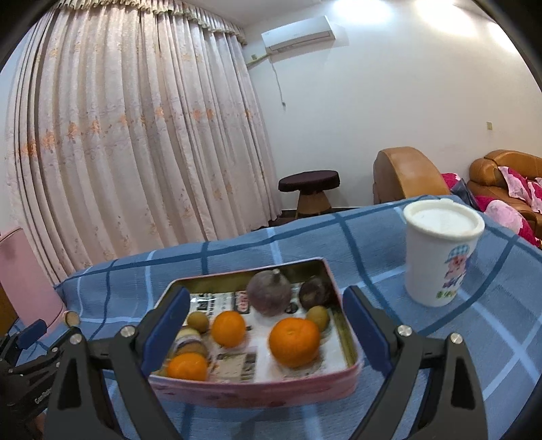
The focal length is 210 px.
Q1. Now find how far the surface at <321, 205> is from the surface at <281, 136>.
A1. Approx. 101.7 cm

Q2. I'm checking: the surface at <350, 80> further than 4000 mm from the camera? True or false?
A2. False

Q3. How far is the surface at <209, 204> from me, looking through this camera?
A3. Approx. 157.6 cm

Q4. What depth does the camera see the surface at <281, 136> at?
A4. Approx. 232.7 cm

